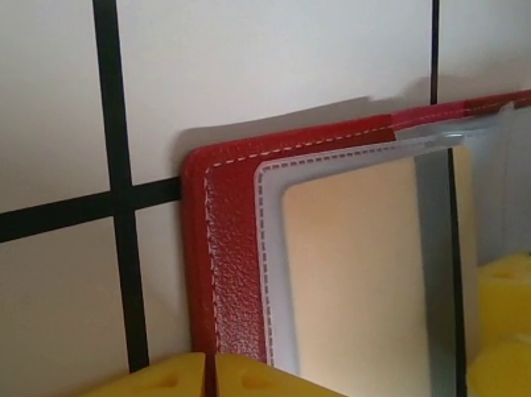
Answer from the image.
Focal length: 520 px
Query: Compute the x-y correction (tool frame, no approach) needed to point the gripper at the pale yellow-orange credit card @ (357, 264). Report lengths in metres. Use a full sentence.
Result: For a straight-on approach to the pale yellow-orange credit card @ (357, 264), shift the end effector 0.031 m to the right and 0.009 m up.
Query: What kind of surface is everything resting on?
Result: A white surface with a black grid
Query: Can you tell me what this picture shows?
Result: A red stitched wallet or card holder with a clear sleeve holding a pale yellowish card lies on a white surface with black lines, with yellow gripper fingers at the edge of the view.
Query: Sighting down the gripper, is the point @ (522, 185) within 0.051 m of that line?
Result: Nope
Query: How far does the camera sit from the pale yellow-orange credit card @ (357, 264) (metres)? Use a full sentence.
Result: The pale yellow-orange credit card @ (357, 264) is at a depth of 0.110 m.
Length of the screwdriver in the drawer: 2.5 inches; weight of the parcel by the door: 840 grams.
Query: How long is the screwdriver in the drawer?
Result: The screwdriver is 2.5 inches long.
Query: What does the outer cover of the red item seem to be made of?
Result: It looks like grained leather or imitation leather.
